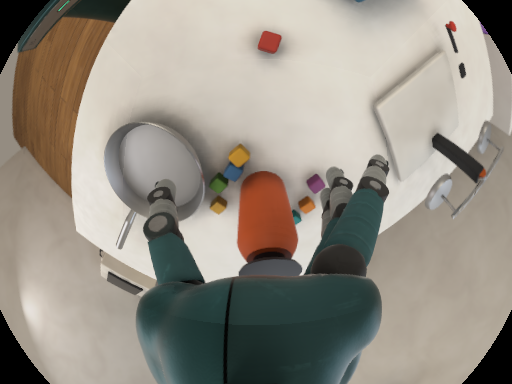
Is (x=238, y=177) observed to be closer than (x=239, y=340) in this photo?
No

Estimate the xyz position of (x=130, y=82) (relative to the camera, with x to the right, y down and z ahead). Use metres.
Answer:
(-0.190, -0.165, 0.168)

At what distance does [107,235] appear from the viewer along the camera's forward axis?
0.40m

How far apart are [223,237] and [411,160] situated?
1.504 feet

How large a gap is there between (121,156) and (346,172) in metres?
0.42

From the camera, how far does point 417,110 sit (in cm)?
17.9

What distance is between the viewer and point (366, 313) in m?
0.03

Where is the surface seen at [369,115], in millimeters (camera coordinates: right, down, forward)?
(185, -125, 214)

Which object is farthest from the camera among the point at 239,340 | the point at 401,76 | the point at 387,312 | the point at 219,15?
the point at 387,312

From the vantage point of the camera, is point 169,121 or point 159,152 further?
point 159,152

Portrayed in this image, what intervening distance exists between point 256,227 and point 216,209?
0.13m

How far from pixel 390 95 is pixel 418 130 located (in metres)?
0.11

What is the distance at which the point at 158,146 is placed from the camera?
23.5 centimetres

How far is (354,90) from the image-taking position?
19.2cm

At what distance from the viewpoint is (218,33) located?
0.476 feet

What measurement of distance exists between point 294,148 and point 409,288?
1.44 m

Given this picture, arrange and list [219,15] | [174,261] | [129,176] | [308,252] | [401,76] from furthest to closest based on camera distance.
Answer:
[308,252] → [129,176] → [401,76] → [219,15] → [174,261]

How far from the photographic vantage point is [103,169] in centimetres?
25.5

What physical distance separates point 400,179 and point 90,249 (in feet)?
8.43

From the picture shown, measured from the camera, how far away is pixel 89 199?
304mm

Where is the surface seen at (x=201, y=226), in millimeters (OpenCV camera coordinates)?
(-122, 77, 361)

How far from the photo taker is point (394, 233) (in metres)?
1.10

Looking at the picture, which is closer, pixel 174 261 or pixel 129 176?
pixel 174 261
